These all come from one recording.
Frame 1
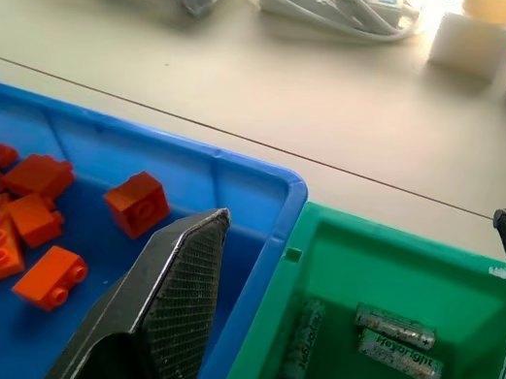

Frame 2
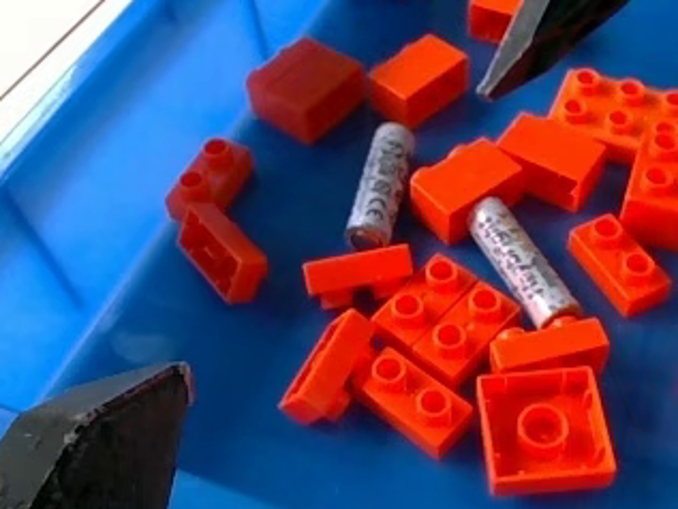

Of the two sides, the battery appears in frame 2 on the right.
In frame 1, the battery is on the right.
